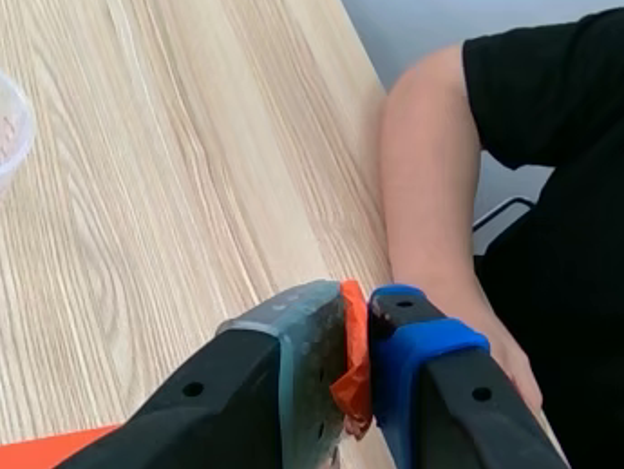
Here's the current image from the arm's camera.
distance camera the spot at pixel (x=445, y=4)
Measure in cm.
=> about 88.3 centimetres
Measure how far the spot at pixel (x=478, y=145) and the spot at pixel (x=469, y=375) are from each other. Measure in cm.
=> about 55.0 centimetres
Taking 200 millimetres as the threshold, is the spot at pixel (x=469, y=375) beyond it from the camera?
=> no
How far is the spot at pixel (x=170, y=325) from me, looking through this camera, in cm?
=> about 45.8 centimetres
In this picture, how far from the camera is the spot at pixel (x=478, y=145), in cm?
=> about 61.8 centimetres
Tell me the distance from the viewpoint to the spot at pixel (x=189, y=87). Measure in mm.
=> about 593 millimetres
